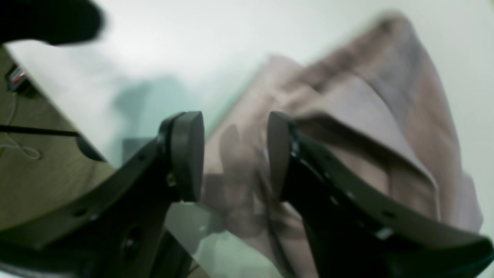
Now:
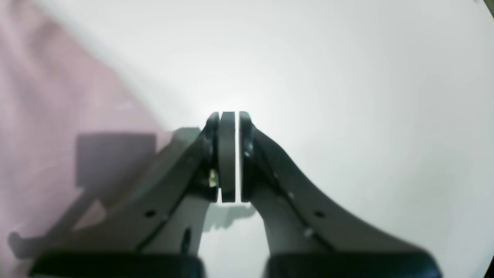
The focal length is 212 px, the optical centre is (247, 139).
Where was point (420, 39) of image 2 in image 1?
out of view
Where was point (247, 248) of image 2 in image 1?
[492, 220]
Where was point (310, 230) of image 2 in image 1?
on the gripper
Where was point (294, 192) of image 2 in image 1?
on the gripper
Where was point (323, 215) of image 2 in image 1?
on the gripper
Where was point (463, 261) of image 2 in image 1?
out of view
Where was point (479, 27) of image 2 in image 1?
out of view
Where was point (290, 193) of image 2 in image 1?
on the gripper
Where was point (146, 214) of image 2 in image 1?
on the gripper
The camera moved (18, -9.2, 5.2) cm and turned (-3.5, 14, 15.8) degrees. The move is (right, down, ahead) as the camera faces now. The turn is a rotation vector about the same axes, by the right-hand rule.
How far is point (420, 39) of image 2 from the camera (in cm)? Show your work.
In image 1: out of view, so can't triangulate
Estimated depth ≈ 23.0 cm
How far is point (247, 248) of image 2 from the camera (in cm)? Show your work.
In image 1: (492, 220)
Lens distortion: too large to triangulate
Estimated depth ≈ 18.7 cm
